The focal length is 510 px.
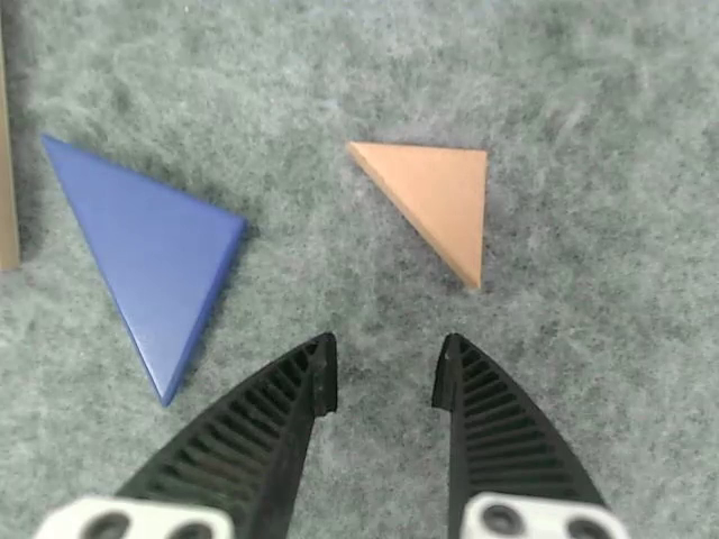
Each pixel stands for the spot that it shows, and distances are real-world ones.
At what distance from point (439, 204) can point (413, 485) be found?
74mm

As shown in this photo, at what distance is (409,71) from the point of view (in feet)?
0.424

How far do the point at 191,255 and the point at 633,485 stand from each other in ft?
0.437

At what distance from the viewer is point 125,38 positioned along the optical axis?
121 mm

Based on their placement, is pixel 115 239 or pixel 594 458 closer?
pixel 115 239

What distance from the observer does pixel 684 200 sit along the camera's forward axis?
140 millimetres

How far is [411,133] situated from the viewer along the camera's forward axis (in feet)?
0.426

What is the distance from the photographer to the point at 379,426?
0.132 metres

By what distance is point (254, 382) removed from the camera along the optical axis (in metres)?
0.103

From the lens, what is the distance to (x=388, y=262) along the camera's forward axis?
0.130 metres

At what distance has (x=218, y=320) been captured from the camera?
0.415 feet

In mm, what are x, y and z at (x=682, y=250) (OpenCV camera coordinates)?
(86, -5, 141)

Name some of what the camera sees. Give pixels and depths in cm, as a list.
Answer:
- dark blue triangle (153, 246): 11.4 cm
- tan triangle (433, 201): 12.2 cm

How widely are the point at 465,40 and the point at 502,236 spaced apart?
5.1cm

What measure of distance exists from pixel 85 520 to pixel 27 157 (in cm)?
8.9

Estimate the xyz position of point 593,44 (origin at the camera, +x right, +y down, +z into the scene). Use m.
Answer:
(0.059, -0.059, 0.134)
